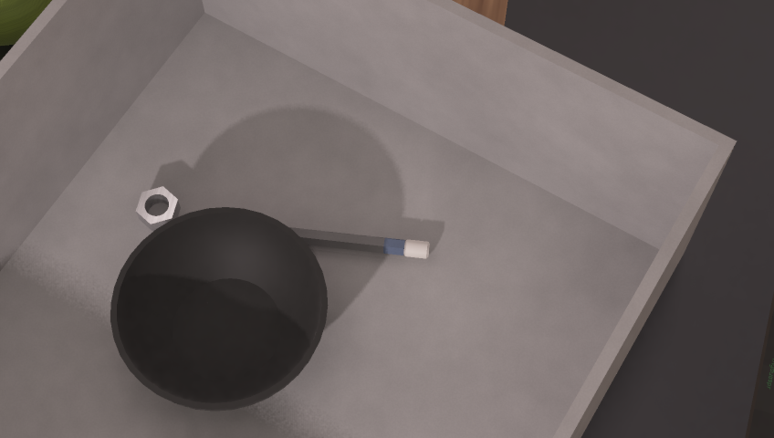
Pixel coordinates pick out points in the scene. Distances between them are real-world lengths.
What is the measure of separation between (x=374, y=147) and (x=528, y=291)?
0.374 feet

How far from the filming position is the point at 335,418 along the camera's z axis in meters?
0.65

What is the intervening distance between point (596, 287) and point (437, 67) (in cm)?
13.7

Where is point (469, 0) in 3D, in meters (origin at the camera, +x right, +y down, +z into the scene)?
(0.047, -0.123, 0.760)

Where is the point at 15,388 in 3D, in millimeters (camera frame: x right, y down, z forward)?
(-182, 83, 660)

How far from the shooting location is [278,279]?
0.67 meters

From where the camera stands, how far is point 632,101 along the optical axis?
0.59 m

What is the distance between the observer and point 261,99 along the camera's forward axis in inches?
28.72

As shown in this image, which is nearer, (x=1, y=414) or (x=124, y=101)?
(x=1, y=414)

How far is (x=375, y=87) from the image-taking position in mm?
715

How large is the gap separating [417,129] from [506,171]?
53 millimetres

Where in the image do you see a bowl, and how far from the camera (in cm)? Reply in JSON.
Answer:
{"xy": [219, 308], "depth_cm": 67.3}

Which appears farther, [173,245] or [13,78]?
[173,245]

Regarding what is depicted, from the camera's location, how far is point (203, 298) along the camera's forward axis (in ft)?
2.21

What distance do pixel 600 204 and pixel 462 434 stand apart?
5.42 inches

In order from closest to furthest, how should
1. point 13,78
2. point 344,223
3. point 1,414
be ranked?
point 13,78 < point 1,414 < point 344,223

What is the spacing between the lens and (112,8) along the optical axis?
0.66 metres

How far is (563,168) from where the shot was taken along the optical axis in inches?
26.57
